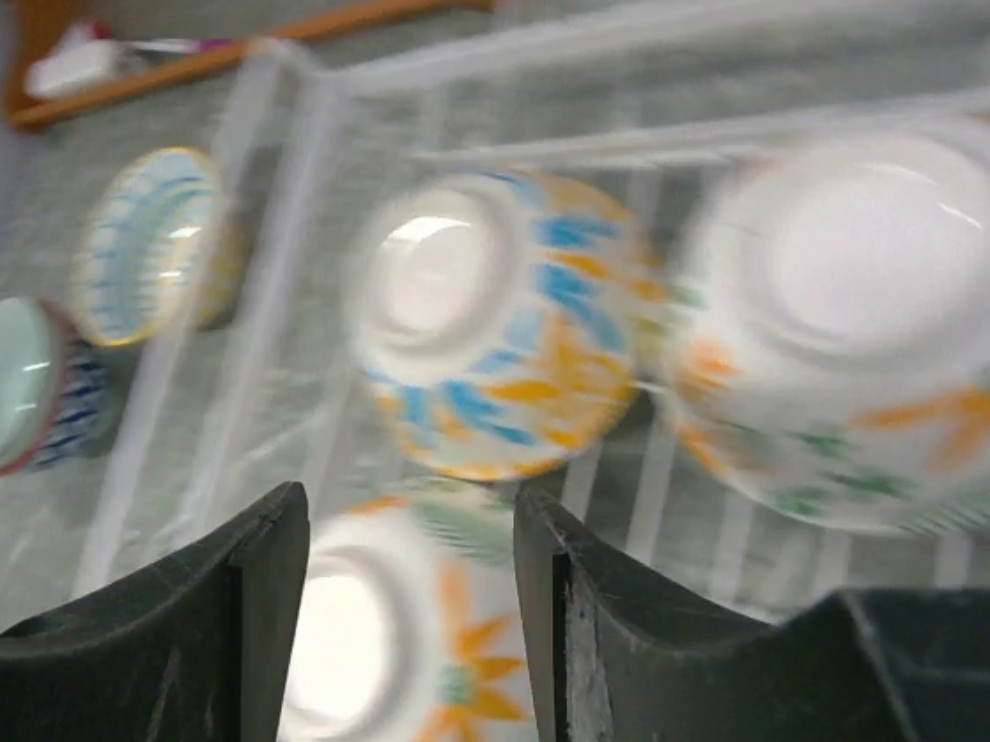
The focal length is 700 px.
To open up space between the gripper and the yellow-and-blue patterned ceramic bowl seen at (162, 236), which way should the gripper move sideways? right
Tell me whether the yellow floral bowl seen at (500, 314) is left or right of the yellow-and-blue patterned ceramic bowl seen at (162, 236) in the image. right
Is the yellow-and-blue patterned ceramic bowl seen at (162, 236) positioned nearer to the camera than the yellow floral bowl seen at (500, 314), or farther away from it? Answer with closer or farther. farther
